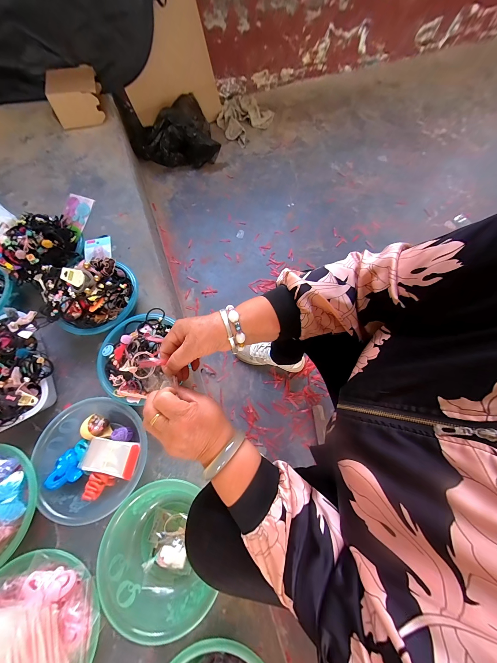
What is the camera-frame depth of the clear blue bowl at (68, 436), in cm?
53.7
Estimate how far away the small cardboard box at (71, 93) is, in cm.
102.9
